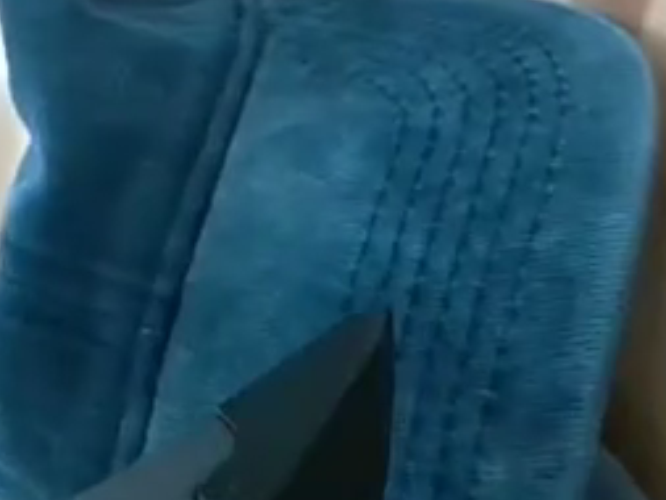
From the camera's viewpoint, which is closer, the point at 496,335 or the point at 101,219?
the point at 496,335

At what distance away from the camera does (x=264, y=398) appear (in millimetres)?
79

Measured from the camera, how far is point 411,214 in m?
0.134

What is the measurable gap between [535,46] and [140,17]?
7.1cm

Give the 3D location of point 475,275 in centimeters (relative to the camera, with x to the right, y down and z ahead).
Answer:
(2.2, 0.4, 12.9)

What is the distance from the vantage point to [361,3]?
0.151 m

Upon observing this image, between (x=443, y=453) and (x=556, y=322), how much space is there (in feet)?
0.083

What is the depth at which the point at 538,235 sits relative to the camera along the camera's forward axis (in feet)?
0.418

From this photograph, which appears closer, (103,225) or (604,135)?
(604,135)

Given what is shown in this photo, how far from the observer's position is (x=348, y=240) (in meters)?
0.138

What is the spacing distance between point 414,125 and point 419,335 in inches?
1.35

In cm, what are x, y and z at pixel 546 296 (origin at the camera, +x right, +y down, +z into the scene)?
(3.2, 0.7, 12.5)

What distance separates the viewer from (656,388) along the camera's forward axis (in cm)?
14.9

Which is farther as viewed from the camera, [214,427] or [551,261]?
[551,261]

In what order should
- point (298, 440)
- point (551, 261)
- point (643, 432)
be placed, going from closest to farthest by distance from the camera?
1. point (298, 440)
2. point (551, 261)
3. point (643, 432)

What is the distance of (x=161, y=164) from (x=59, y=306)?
1.18 inches

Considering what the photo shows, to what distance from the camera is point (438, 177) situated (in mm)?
134

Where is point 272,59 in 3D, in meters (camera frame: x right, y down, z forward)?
(-0.010, -0.034, 0.154)

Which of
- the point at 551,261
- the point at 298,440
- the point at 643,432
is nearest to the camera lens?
the point at 298,440

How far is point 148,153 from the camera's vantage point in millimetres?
156

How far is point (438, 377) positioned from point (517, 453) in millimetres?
16

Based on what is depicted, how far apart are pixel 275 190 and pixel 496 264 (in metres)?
0.040

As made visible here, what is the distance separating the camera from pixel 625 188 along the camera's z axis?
12.5 cm
